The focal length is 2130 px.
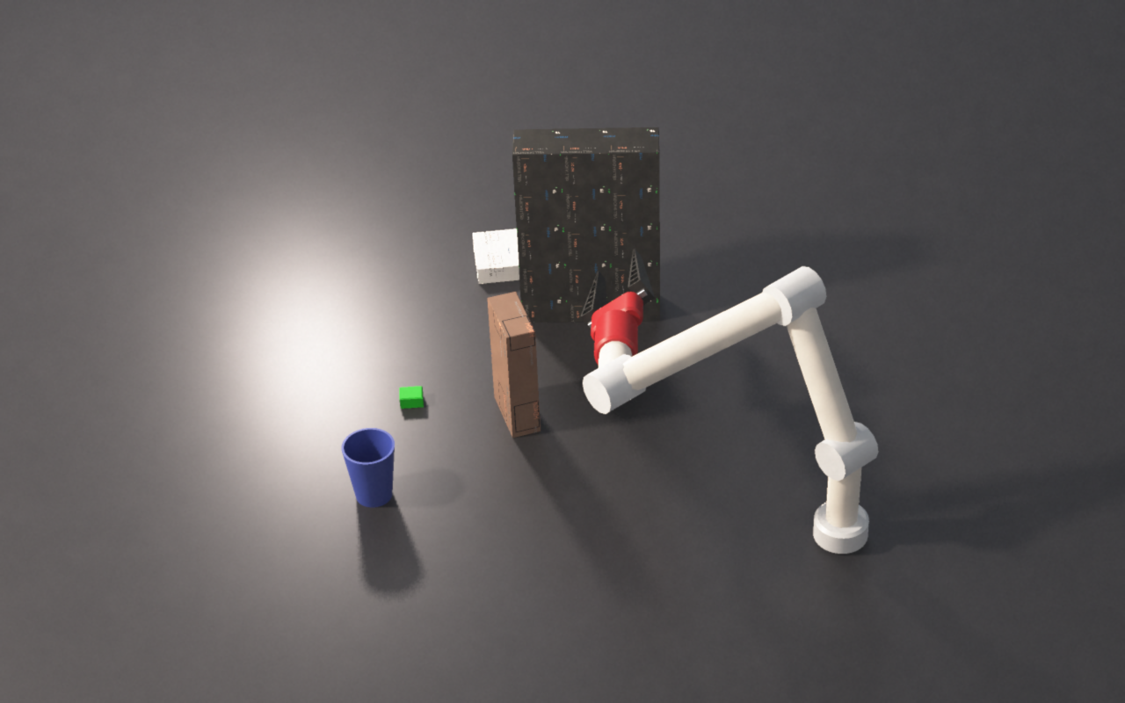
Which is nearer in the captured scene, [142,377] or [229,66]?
[142,377]

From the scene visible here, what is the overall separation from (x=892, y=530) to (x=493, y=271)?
0.734 m

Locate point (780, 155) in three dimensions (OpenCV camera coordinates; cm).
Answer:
(34.0, -30.4, 331.1)

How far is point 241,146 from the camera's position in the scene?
11.085 ft

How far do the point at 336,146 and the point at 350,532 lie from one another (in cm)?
86.3

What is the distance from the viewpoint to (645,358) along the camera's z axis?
2525 mm

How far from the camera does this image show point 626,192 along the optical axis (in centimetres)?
287.0

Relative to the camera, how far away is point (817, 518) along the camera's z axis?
265.8 cm

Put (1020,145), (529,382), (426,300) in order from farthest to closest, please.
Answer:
(1020,145), (426,300), (529,382)

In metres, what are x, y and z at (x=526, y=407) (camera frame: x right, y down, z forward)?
(-0.047, 0.074, 2.812)

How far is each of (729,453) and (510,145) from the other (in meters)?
0.781

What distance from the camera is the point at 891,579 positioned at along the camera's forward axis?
2.622m

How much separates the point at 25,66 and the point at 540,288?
1.128 meters

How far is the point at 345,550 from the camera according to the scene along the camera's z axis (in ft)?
8.827

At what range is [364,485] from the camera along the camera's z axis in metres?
2.716

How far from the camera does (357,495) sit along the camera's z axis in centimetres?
274.3

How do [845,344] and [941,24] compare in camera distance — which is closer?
[845,344]

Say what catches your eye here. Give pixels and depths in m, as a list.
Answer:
- box [497,256]: 3.096 m
- cup [370,465]: 2.686 m
